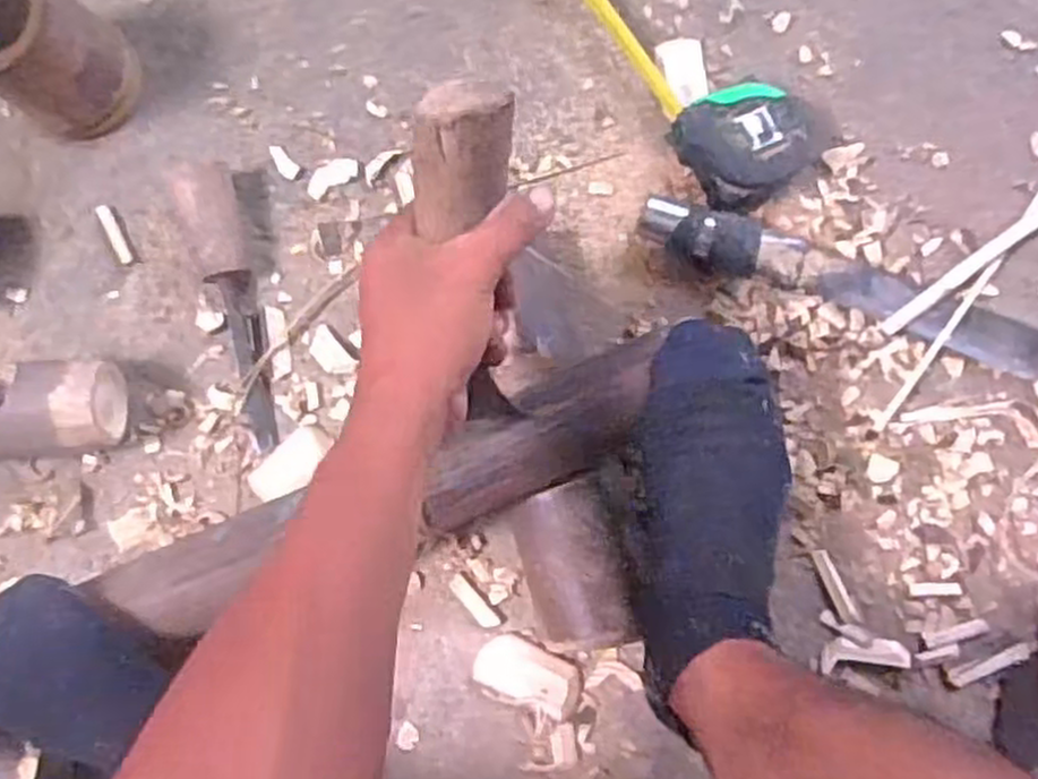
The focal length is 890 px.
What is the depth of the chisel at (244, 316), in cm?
61.9
